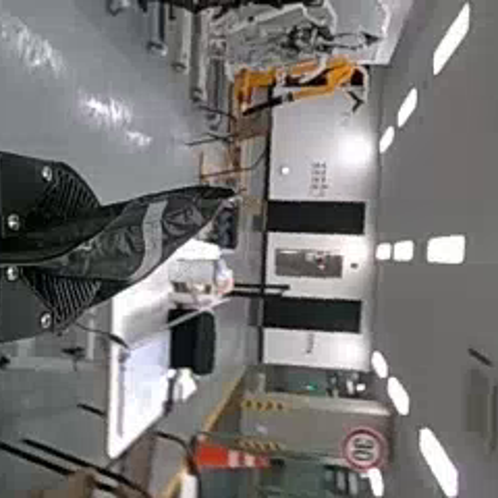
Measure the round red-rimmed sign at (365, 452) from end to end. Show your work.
Actual size: about 44.6 cm
Edge pixels: (365, 428), (365, 469)
Size in pixels = 469 - 428 = 41 px
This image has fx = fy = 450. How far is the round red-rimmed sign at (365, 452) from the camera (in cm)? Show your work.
Depth = focal length * actual size / size in pixels = 450 * 44.6 / 41 = 489.5 cm
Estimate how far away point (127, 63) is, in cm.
298.6
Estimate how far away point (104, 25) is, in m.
2.670
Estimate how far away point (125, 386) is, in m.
1.185
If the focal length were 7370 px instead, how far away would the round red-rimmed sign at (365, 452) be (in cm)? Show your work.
Depth = focal length * actual size / size in pixels = 7370 * 44.6 / 41 = 8017.1 cm
